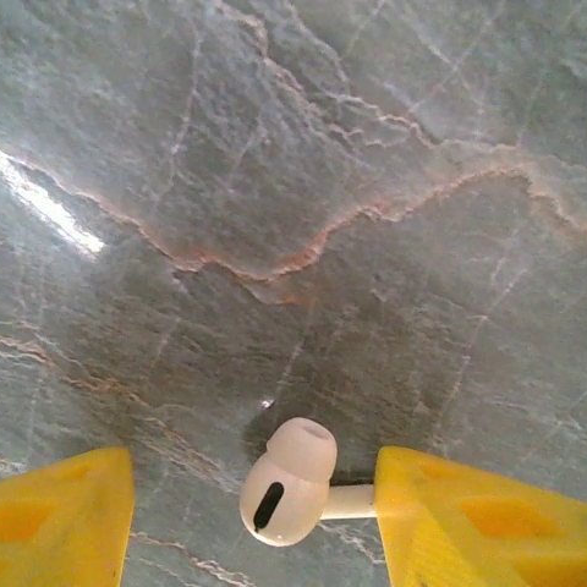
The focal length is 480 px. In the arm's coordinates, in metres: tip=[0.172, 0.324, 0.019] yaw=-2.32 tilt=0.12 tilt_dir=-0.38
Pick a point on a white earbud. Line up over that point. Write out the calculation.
White earbud: pixel (286, 492)
Spot straight below the gripper: (253, 469)
Offset right in the image ≈ 0.006 m
Offset up in the image ≈ 0.002 m
Image right, in the arm's axes = (cos(yaw), sin(yaw)) = (cos(-2.32), sin(-2.32)) = (-0.681, -0.732)
Image up, in the arm's axes = (-sin(yaw), cos(yaw)) = (0.732, -0.681)
Move = offset right * image right + offset up * image up = 0.006 * (-0.681, -0.732) + 0.002 * (0.732, -0.681) = (-0.003, -0.006) m
New position = tip + move = (0.172, 0.324) + (-0.003, -0.006) = (0.169, 0.318) m
Length of the move = sqrt((-0.003)^2 + (-0.006)^2) = 0.007 m
Lined up to begin with (within 0.02 m)? 0.007 < 0.02, so yes
